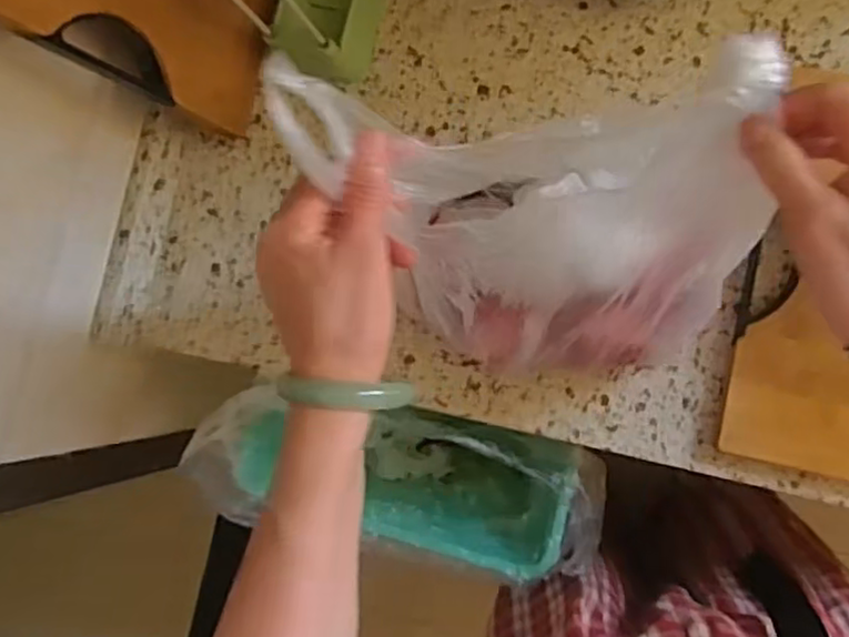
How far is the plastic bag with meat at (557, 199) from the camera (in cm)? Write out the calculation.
Endpoints: (262, 93), (789, 74)
Actual size: about 29.7 cm
Size in pixels = sqrt((789 - 262)^2 + (93 - 74)^2) = 527 px
Focal length: about 740 px
Depth = focal length * actual size / size in pixels = 740 * 29.7 / 527 = 41.7 cm
